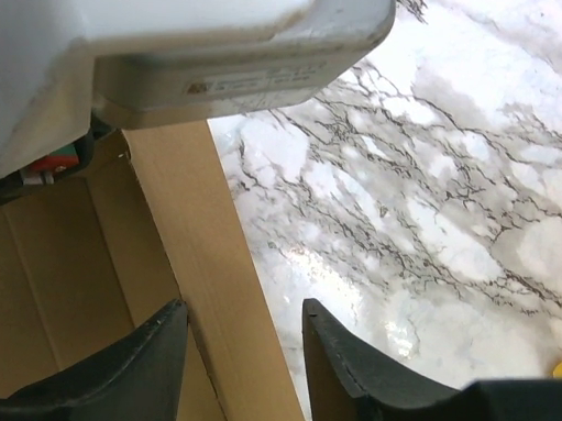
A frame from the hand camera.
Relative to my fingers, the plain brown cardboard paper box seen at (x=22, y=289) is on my left.
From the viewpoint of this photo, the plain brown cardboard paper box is eight inches away.
